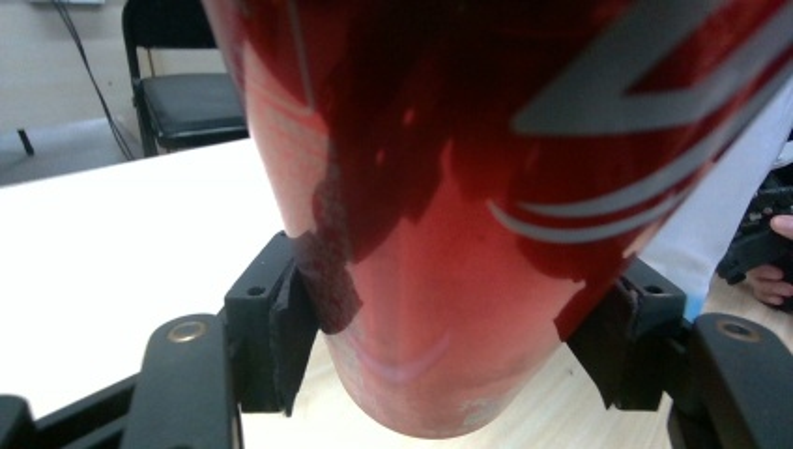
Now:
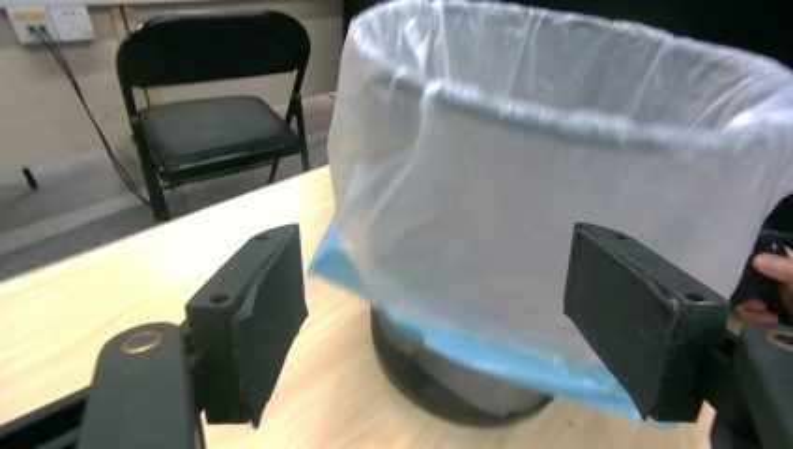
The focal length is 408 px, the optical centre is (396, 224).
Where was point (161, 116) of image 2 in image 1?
[164, 86]
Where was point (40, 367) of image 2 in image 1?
[4, 272]
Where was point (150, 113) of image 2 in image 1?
[153, 81]
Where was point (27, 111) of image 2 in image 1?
[29, 70]
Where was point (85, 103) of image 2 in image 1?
[88, 68]
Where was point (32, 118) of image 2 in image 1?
[34, 78]
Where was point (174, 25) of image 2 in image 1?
out of view
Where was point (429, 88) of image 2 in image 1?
out of view
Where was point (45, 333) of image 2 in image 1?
[14, 242]
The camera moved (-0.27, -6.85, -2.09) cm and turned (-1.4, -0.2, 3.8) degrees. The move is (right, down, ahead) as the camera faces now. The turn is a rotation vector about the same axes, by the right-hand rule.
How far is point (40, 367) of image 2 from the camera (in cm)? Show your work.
Same point in image 1: (4, 272)
Lens distortion: small
Corrected for the turn = (4, 272) rotated by (1.4, 0.2, -3.8) degrees = (12, 287)
Parallax in y = 287 - 367 = -80 px
Pixels from centre = 287 - 224 = 63 px
Depth = (focal length * move down - pixels from centre * move ahead) / parallax = (408 * (-6.85) - 63 * (-2.09)) / (-80) = (-2794.8 - (-131.67)) / (-80) = -2663.13 / (-80) = 33.3 cm
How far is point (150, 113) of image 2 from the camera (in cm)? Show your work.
Same point in image 1: (153, 81)
Lens distortion: small
Corrected for the turn = (153, 81) rotated by (1.4, 0.2, -3.8) degrees = (144, 87)
Parallax in y = 87 - 113 = -26 px
Pixels from centre = 87 - 224 = -137 px
Depth = (focal length * move down - pixels from centre * move ahead) / parallax = (408 * (-6.85) - (-137) * (-2.09)) / (-26) = (-2794.8 - 286.33) / (-26) = -3081.13 / (-26) = 118.5 cm
